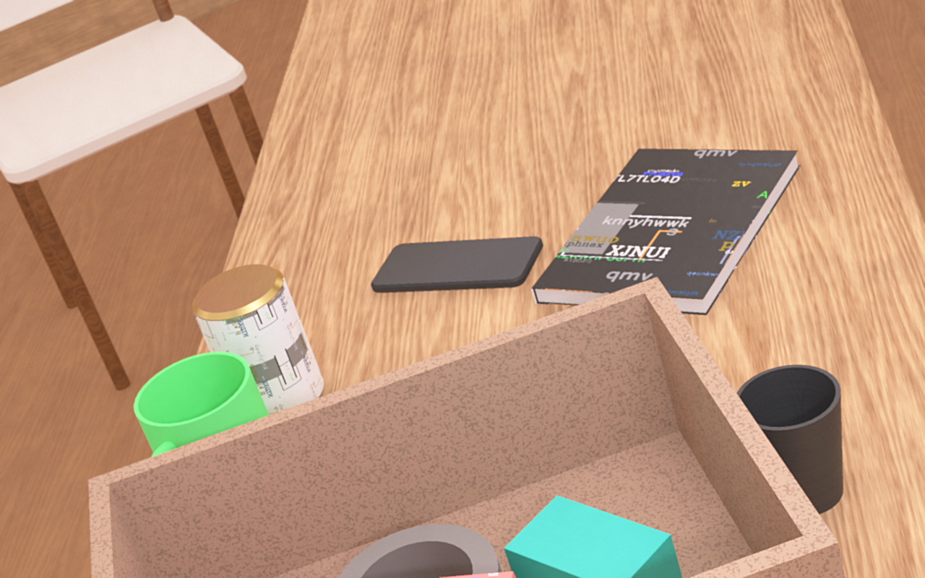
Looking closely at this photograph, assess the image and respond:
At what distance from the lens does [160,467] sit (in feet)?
3.584

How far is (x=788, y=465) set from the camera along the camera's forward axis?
1.036 metres

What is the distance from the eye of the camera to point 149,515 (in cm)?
110.8

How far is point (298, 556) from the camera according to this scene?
1.149 meters

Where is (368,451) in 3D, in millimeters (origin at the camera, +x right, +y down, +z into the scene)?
(-63, 109, 1121)

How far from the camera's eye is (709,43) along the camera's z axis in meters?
1.685

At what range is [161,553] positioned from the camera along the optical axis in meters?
1.124

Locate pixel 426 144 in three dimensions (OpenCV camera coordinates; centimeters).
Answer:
(-3.6, -14.3, 166.5)

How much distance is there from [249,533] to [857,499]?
40.2 centimetres

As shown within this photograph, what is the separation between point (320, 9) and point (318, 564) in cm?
106.3

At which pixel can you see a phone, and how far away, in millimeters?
[458, 265], 1431 millimeters

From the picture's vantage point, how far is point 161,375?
1236 mm

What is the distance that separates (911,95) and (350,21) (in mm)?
1461

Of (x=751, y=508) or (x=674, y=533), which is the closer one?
(x=751, y=508)

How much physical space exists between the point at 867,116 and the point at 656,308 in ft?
1.565

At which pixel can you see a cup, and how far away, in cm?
[808,440], 102.2 cm

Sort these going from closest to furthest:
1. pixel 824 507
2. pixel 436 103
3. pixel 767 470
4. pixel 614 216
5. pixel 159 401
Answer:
pixel 767 470 → pixel 824 507 → pixel 159 401 → pixel 614 216 → pixel 436 103

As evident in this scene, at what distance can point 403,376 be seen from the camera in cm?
110.3

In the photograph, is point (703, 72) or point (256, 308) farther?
point (703, 72)
